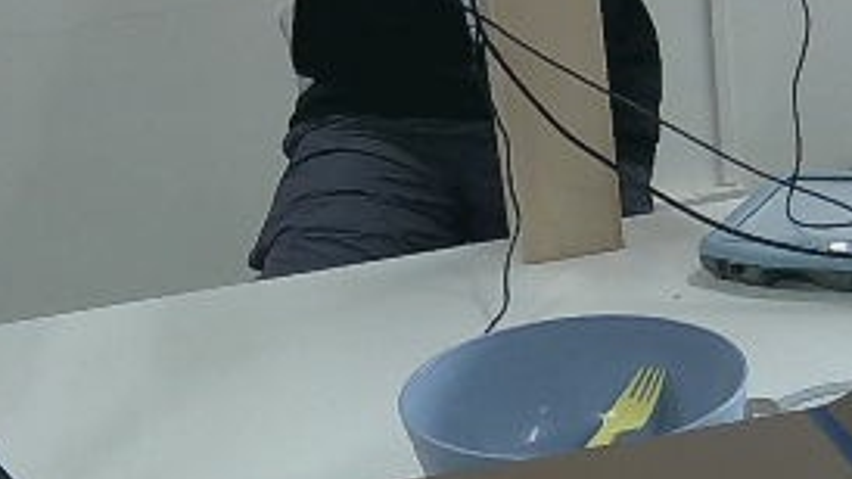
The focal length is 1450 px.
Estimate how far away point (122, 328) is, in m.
1.296
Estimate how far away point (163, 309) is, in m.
1.326
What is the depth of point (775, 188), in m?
1.299
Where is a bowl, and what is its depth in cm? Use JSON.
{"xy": [517, 393], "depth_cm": 87.8}
